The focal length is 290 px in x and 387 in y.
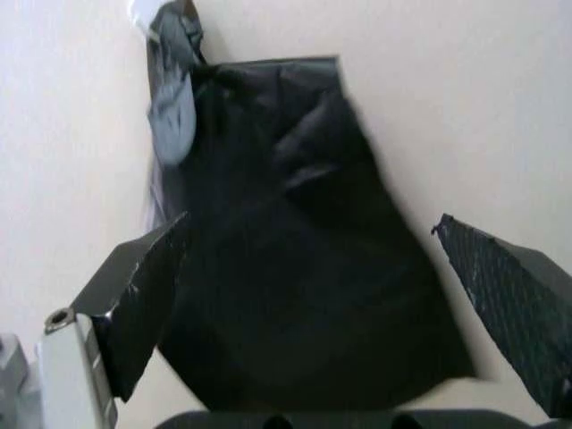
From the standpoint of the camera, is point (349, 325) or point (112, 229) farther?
point (112, 229)

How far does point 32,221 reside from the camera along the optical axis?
1.422ft

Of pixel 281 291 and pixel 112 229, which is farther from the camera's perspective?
pixel 112 229

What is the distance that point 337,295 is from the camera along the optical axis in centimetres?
28.7

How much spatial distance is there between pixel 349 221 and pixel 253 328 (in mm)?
137

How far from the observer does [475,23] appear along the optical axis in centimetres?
23.9

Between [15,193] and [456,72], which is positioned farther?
[15,193]

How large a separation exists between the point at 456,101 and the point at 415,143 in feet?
0.141

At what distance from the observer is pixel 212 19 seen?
0.935 ft

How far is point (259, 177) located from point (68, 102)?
26.0 cm

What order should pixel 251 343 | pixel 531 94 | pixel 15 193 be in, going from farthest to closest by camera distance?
1. pixel 15 193
2. pixel 251 343
3. pixel 531 94

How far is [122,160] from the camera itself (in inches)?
14.28

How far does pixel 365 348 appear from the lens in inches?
11.81

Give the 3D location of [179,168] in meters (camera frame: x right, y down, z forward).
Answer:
(-0.099, -0.034, 0.284)

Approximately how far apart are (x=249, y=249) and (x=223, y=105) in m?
0.106

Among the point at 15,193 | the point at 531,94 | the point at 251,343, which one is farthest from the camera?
the point at 15,193

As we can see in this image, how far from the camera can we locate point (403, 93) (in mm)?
269

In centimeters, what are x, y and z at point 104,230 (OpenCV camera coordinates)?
(-25.0, 1.6, 40.9)

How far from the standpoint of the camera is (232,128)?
0.277 m

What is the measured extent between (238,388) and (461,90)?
13.07 inches

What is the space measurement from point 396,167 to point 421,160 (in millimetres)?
24

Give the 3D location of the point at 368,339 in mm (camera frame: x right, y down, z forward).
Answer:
(90, 95, 297)

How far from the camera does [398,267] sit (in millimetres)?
281
